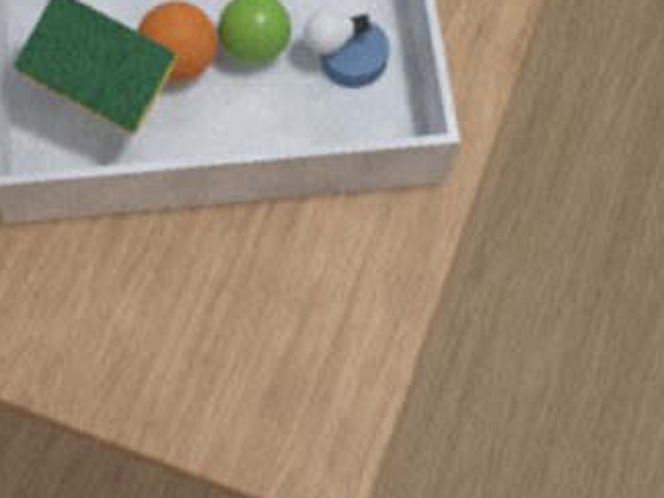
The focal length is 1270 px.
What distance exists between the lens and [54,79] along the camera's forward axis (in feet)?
3.41

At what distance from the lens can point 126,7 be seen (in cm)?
115.8

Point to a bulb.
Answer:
[334,29]

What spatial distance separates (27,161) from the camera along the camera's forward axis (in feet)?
3.59

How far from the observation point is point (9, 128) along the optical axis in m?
1.10

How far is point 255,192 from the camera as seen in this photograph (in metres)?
1.08

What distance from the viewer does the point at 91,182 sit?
40.25 inches

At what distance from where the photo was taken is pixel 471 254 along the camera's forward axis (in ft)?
5.87
